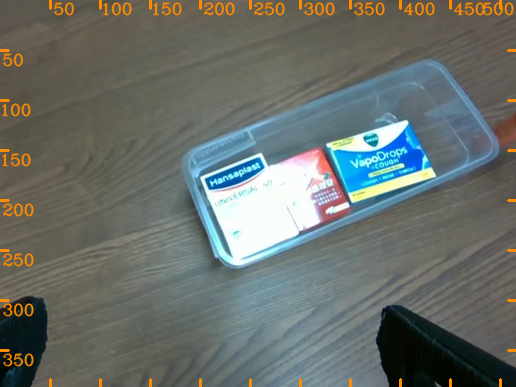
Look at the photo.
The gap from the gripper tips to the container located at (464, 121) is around 41.9 centimetres.
